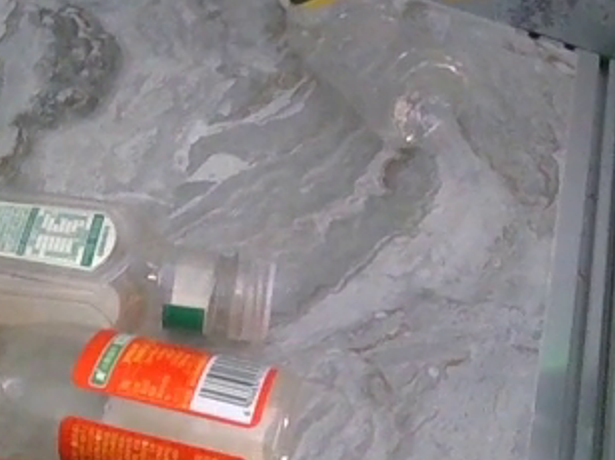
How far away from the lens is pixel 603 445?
38.5cm

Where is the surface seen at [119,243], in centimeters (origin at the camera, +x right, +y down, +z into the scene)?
(-8.2, 0.6, 34.7)

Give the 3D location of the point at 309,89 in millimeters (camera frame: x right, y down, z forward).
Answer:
(2, -91, 517)

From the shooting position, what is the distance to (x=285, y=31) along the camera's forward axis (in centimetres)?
55.0

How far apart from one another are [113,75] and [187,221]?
125mm

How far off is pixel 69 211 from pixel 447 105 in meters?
0.277

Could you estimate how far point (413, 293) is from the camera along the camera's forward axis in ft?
1.392

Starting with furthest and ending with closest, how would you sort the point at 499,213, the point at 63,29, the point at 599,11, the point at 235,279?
the point at 599,11 → the point at 63,29 → the point at 499,213 → the point at 235,279

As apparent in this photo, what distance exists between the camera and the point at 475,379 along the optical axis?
39.5 centimetres

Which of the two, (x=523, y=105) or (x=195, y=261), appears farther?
(x=523, y=105)

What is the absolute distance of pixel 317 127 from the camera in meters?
0.495

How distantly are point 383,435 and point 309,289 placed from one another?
0.088 metres

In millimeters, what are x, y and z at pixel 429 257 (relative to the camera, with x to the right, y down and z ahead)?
(69, 15, 442)

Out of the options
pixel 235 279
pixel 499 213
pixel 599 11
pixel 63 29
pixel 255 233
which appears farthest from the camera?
pixel 599 11

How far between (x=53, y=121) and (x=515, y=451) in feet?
1.031

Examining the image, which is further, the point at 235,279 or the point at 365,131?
the point at 365,131

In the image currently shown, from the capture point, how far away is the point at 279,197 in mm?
454

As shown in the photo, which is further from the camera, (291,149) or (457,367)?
(291,149)

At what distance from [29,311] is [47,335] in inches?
0.62

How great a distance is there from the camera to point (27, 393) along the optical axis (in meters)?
0.347

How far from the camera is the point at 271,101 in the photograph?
50.3 centimetres

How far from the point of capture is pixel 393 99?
1.715 ft

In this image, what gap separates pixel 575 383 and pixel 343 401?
127 millimetres
